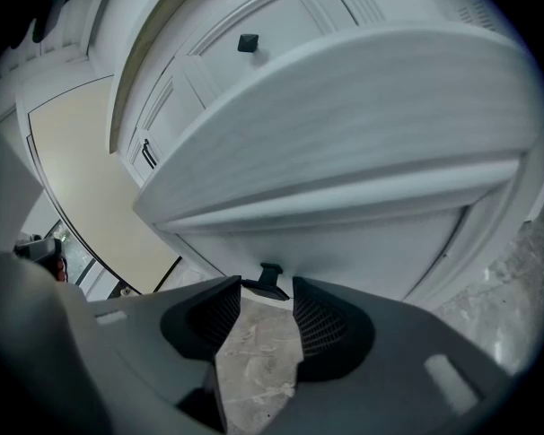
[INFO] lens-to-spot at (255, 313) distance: 0.392 meters
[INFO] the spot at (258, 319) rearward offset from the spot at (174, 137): 0.100 meters
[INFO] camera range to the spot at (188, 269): 0.705 meters
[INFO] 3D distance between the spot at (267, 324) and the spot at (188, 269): 0.596 meters
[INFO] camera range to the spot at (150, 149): 0.326 meters
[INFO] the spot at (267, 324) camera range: 0.352 meters
